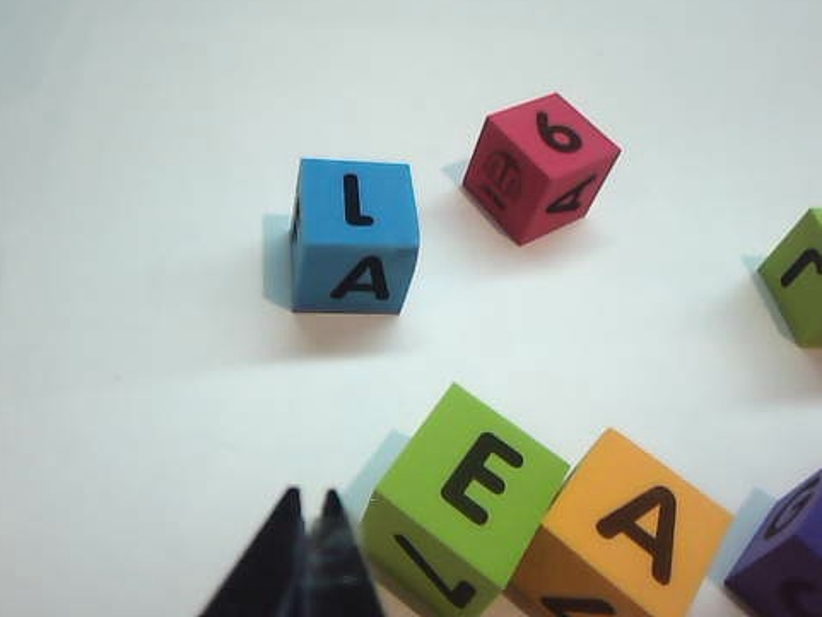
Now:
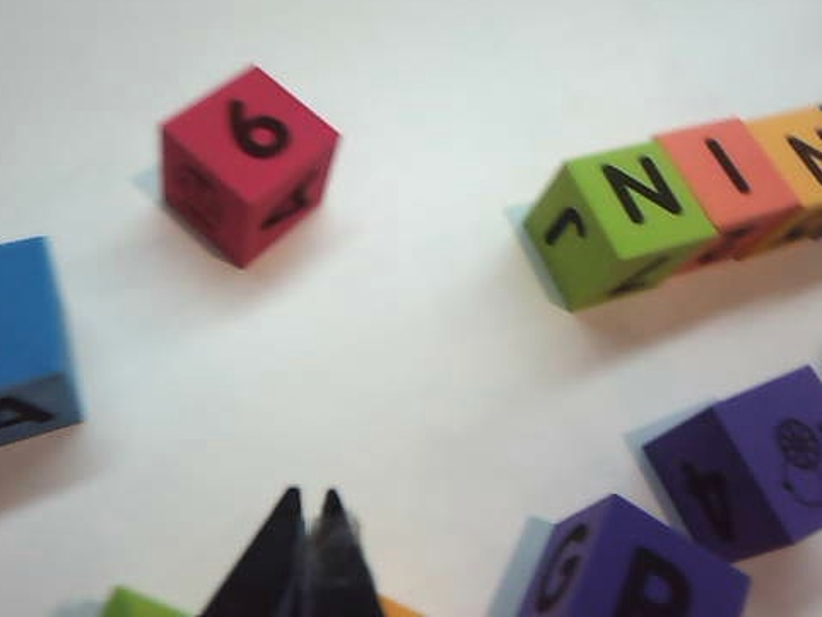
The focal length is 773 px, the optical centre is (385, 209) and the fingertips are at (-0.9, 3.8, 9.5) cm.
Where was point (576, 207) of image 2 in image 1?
[818, 247]
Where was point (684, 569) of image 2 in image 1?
out of view
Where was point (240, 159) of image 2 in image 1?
[543, 148]
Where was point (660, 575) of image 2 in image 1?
out of view
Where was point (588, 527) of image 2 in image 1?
[820, 476]
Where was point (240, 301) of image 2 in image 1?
[516, 267]
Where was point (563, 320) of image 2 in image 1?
[791, 350]
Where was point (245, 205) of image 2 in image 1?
[546, 180]
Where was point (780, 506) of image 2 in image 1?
out of view
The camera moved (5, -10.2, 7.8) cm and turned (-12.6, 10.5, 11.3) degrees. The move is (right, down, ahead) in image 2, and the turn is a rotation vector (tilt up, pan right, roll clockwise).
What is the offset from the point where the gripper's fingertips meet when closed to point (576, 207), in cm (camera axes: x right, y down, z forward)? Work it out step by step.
Match in image 1: (818, 247)
Lens distortion: small
Corrected for the turn = (818, 247) rotated by (12.6, -10.5, -11.3) degrees = (639, 12)
Disparity in y = 12 - 207 = -195 px
Pixels from centre = 12 - 209 = -197 px
Depth = (focal length * move down - pixels from centre * move ahead) / disparity = (773 * (-10.2) - (-197) * 7.8) / (-195) = (-7884.6 - (-1536.6)) / (-195) = -6348 / (-195) = 32.6 cm
Right of the camera = (x - centre x) * depth / focal length = (576 - 385) * 32.6 / 773 = 8.1 cm
Down from the camera = (y - centre y) * depth / focal length = (207 - 209) * 32.6 / 773 = -0.1 cm
Offset = (right, down, depth) - fingertips = (8.1, -0.1, 32.6) - (-0.9, 3.8, 9.5) = (9.0, -3.9, 23.1) cm
Between the fingers? no
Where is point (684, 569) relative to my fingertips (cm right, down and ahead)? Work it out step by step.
Match in image 1: out of view, so can't triangulate
Estimated depth: about 24.4 cm
Right of the camera: about 9.3 cm
Down from the camera: about 11.3 cm
Offset = (right, down, depth) - fingertips = (9.3, 11.3, 24.4) - (-0.9, 3.8, 9.5) = (10.2, 7.5, 14.9) cm
Between the fingers? no
